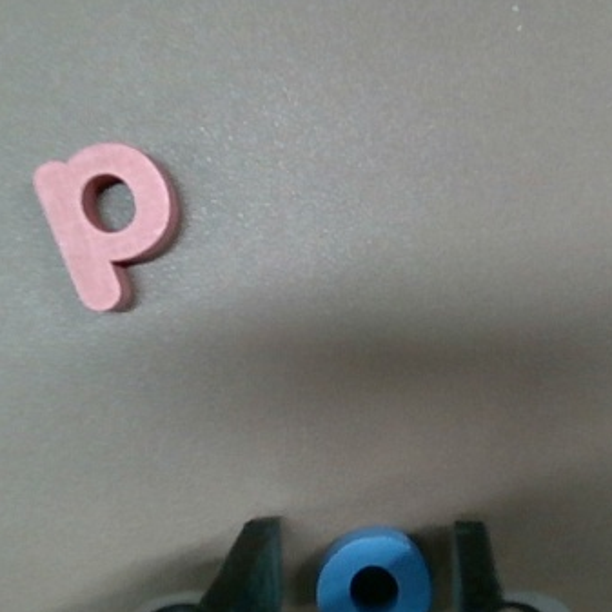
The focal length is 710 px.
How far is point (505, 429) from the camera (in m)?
0.160
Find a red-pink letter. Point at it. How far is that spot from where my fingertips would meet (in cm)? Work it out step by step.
Where the fingertips would meet: pixel (364, 561), depth ≈ 16.4 cm
Red-pink letter: pixel (95, 251), depth ≈ 14.2 cm
Ahead = object depth - fingertip depth = 14.2 - 16.4 = -2.2 cm
Right of the fingertips ≈ -5.3 cm
Down from the fingertips ≈ -7.1 cm
Straight-line distance = √(ahead² + right² + down²) = √((-2.2)² + (-5.3)² + (-7.1)²) = 9.1 cm
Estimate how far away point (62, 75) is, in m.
0.148
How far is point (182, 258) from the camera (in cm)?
15.1
